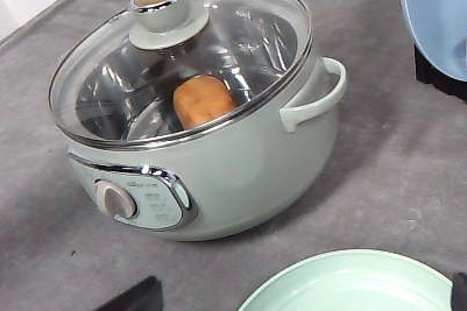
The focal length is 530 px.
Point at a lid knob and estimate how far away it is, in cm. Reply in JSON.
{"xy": [169, 16], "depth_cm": 42.8}
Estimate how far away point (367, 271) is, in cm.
41.3
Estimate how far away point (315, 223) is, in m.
0.48
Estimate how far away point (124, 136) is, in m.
0.51
